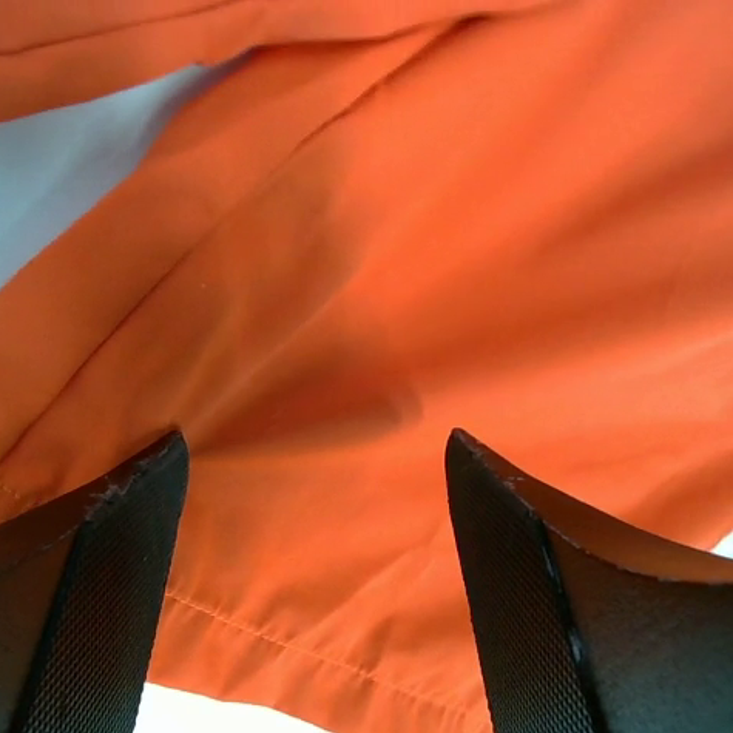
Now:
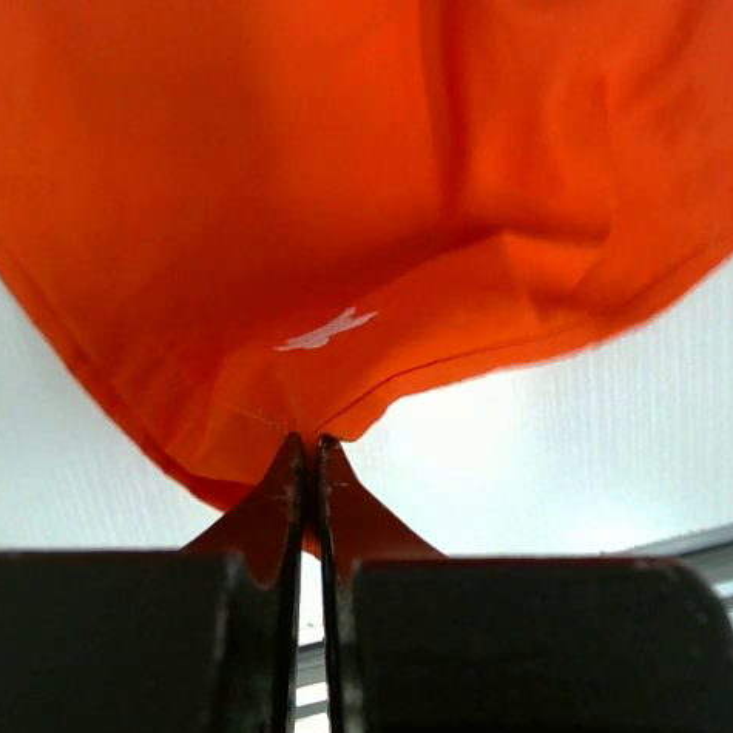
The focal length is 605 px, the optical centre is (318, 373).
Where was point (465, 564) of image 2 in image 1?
on the gripper
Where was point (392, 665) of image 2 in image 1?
on the gripper
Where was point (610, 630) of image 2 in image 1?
on the gripper
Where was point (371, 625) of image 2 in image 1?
on the gripper
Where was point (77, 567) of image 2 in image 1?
on the gripper
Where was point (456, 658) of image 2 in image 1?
on the gripper
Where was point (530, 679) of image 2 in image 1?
on the gripper
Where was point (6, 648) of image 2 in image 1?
on the gripper
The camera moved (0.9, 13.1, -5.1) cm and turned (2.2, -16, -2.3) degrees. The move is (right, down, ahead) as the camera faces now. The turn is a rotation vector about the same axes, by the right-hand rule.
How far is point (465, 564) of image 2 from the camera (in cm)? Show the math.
Match in image 1: it moves with the camera, so can't triangulate
Depth by eye: about 3.5 cm
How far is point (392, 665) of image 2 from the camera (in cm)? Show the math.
Match in image 1: it moves with the camera, so can't triangulate
Depth by eye: about 3.2 cm
